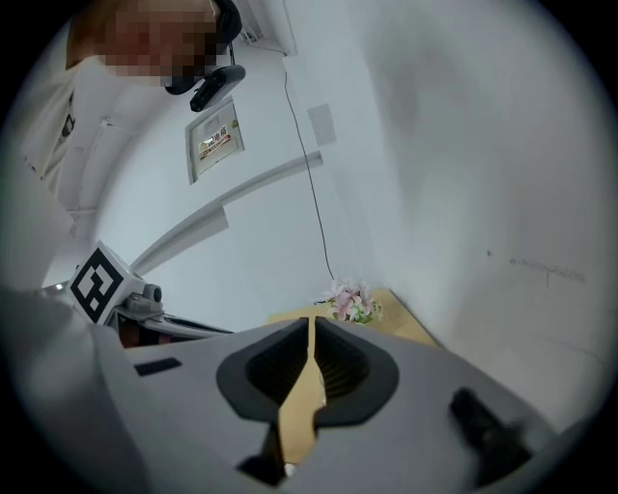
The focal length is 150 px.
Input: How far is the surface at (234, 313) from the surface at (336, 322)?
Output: 124.6 cm
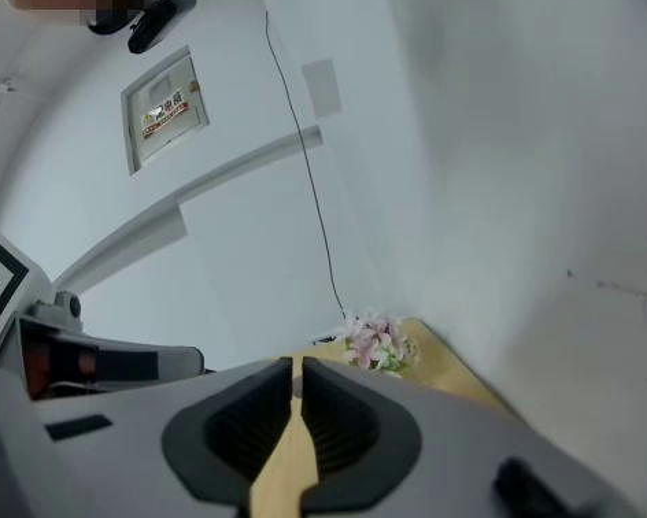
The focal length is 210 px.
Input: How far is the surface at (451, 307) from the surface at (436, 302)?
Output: 7.7 cm
